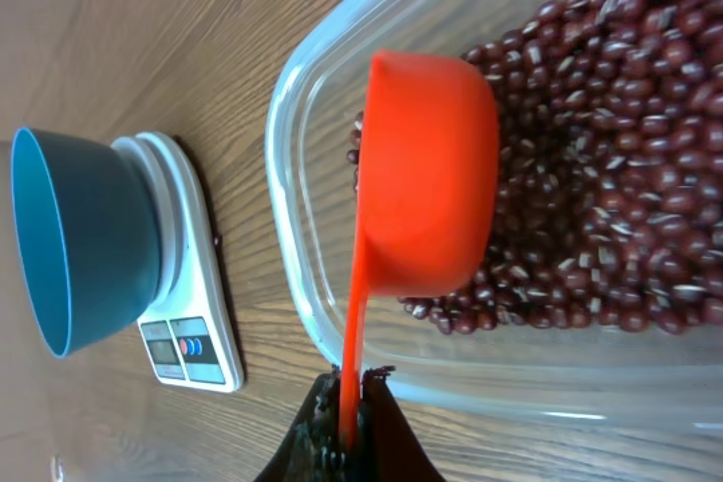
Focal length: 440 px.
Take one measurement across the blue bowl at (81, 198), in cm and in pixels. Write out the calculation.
Actual size ≈ 13.9 cm
Edge pixels: (70, 137), (105, 336)
Size in pixels = √((105 − 70)² + (336 − 137)²) = 202 px
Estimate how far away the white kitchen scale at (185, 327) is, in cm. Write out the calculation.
Actual size ≈ 21.6 cm
Edge pixels: (143, 132), (199, 389)
Size in pixels = √((199 − 143)² + (389 − 132)²) = 263 px
Depth = focal length × actual size ÷ size in pixels = 440 × 21.6 ÷ 263 = 36.1 cm
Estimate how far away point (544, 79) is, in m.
0.130
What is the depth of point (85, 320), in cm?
27.9
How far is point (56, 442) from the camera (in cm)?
92.6
